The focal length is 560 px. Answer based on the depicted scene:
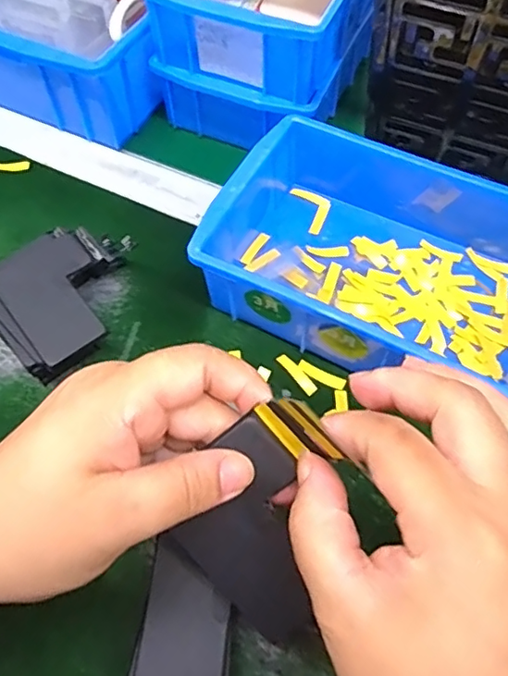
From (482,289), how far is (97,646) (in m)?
0.28

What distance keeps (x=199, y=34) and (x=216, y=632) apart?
13.34 inches

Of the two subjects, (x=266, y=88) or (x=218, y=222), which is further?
(x=266, y=88)

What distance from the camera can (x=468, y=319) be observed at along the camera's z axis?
13.43 inches

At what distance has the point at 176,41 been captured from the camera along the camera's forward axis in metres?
0.36

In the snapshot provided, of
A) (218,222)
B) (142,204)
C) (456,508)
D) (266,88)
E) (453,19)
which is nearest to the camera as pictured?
(456,508)

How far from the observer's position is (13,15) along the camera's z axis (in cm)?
40.1

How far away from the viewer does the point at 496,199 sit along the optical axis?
0.33 m

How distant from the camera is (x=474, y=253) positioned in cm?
36.4

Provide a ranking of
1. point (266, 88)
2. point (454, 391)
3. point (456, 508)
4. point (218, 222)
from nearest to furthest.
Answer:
point (456, 508), point (454, 391), point (218, 222), point (266, 88)

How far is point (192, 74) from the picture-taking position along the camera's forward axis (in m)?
0.38

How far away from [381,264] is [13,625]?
0.915ft

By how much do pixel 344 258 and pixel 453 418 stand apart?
19.7cm

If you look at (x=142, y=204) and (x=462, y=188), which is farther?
(x=142, y=204)

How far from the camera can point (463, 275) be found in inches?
14.02

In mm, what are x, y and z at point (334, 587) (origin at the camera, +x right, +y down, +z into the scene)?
(24, 72, 179)

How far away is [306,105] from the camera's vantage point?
14.51 inches

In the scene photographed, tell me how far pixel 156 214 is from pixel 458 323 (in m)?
0.22

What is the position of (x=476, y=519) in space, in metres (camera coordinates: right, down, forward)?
(0.061, 0.048, 0.160)

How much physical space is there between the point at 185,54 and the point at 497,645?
0.37 meters

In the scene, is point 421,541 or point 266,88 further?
point 266,88

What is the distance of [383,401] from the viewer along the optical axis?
0.21 meters

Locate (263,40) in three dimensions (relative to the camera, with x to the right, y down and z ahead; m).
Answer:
(0.006, -0.190, 0.329)
